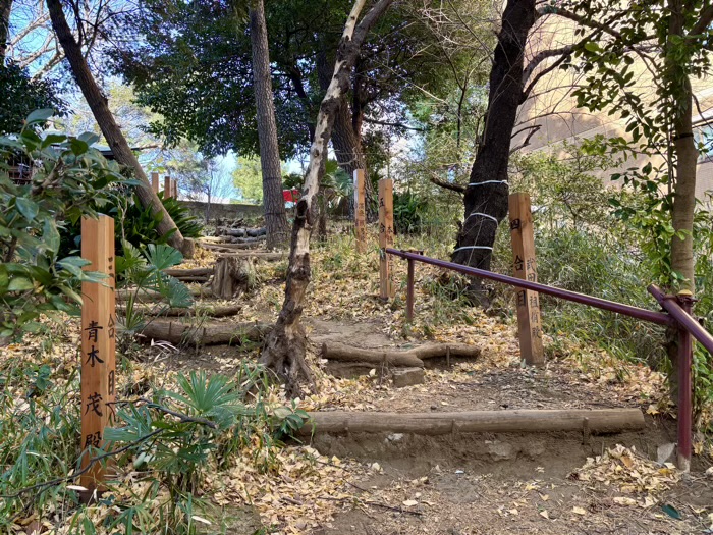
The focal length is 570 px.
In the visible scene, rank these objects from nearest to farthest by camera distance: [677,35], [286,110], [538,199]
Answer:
[677,35], [538,199], [286,110]

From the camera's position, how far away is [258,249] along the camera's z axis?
9.55m

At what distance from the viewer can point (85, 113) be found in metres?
27.0

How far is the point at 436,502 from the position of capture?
2.59 metres

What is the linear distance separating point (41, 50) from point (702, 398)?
1990cm

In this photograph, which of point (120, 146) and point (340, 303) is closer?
point (340, 303)

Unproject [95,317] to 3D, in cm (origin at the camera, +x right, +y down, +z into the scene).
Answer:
(-107, 20, 232)

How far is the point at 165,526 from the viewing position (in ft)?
7.06

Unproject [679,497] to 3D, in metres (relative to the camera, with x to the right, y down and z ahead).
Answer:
(1.42, 1.01, 2.49)

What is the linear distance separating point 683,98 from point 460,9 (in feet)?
20.5

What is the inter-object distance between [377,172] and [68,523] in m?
11.7

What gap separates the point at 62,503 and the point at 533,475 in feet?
6.96

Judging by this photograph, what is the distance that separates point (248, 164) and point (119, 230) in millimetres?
32277

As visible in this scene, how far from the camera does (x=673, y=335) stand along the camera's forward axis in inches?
112

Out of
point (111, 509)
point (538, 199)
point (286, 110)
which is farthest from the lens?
point (286, 110)

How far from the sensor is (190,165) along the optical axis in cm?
3312

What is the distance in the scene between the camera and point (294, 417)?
9.53 ft

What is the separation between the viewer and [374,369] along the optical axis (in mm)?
4145

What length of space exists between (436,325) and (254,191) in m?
38.5

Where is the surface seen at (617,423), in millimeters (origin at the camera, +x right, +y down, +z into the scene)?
(1353, 807, 2934)

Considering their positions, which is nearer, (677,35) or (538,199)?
(677,35)

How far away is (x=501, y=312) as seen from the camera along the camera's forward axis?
5.55 m

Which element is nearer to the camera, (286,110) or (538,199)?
(538,199)
